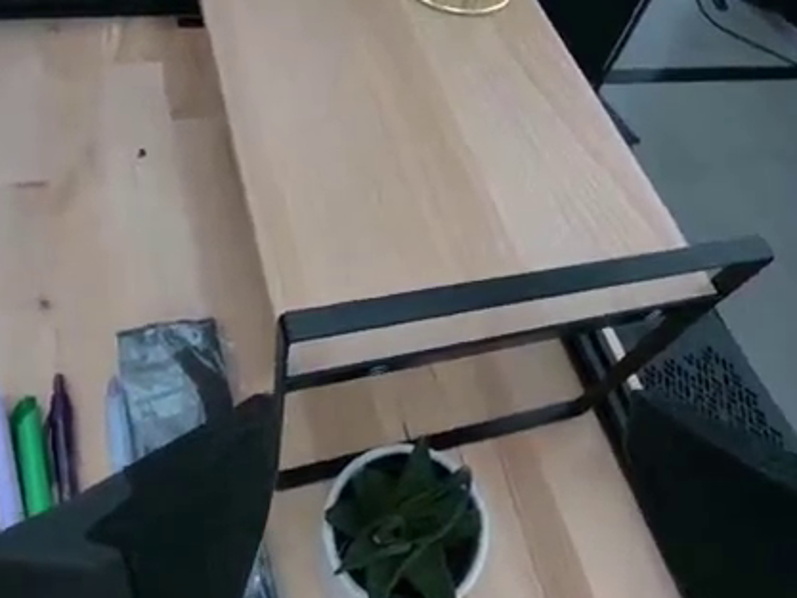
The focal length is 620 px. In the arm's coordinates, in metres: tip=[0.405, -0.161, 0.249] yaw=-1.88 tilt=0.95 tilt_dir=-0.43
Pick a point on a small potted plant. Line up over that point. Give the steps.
Small potted plant: pixel (404, 532)
Spot straight below the gripper: (342, 593)
Gap right in the picture ≈ 0.022 m
Gap up in the picture ≈ 0.022 m
Picture right, in the arm's axes = (cos(yaw), sin(yaw)) = (cos(-1.88), sin(-1.88)) = (-0.304, -0.953)
Picture up, in the arm's axes = (-sin(yaw), cos(yaw)) = (0.953, -0.304)
Move = gap right × picture right + gap up × picture up = 0.022 × (-0.304, -0.953) + 0.022 × (0.953, -0.304) = (0.014, -0.028) m
Goal = tip + move = (0.405, -0.161) + (0.014, -0.028) = (0.419, -0.189) m
Distance to move = √(0.014² + (-0.028)²) = 0.031 m
Already lined up (within 0.02 m)? 0.031 ≥ 0.02, so no
